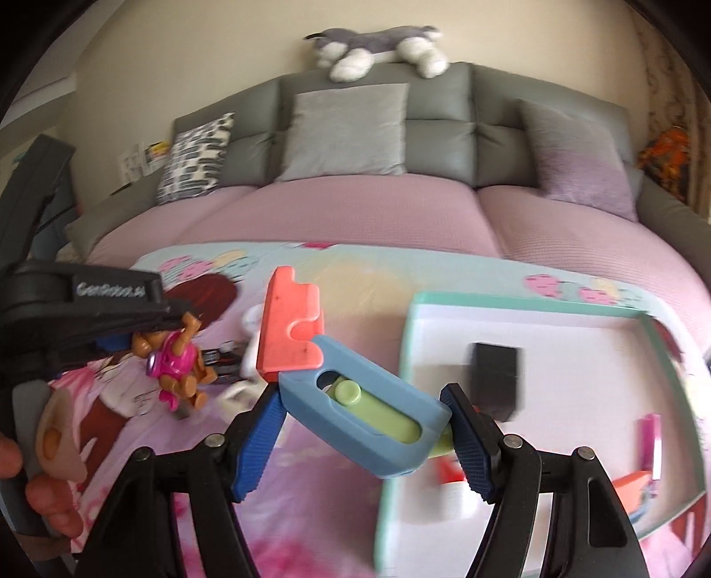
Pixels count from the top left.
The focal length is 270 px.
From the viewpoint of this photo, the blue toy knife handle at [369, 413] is 10 cm away.
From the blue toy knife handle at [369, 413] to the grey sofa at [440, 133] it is 94 cm.
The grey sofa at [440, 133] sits 74 cm from the camera.
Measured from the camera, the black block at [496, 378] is 17 cm away.
